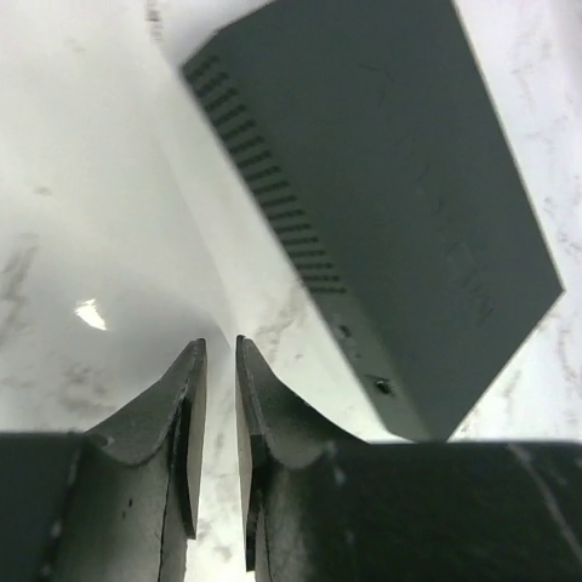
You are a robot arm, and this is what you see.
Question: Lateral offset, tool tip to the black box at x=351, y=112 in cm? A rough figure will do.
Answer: right: 4 cm

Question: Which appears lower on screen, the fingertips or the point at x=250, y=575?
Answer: the point at x=250, y=575

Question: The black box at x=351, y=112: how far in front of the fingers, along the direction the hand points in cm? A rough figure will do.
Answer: 6 cm

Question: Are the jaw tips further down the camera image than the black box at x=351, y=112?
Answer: yes

